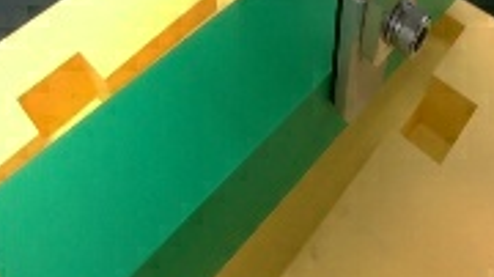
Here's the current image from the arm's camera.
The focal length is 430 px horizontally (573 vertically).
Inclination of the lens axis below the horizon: 50°
